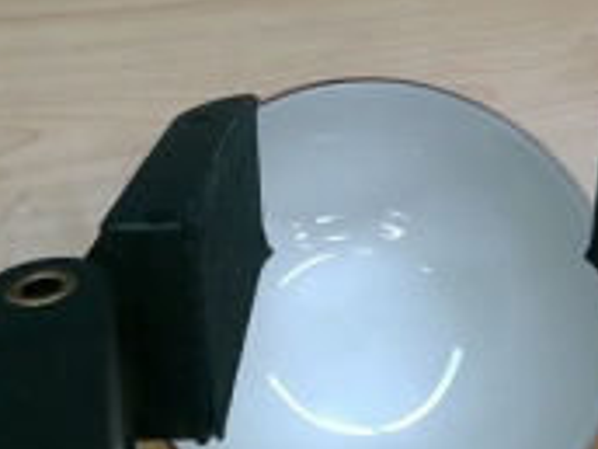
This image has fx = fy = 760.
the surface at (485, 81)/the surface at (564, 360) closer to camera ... The surface at (564, 360).
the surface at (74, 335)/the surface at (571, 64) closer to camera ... The surface at (74, 335).
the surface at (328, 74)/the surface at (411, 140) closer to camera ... The surface at (411, 140).
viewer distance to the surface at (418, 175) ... 8.2 in.
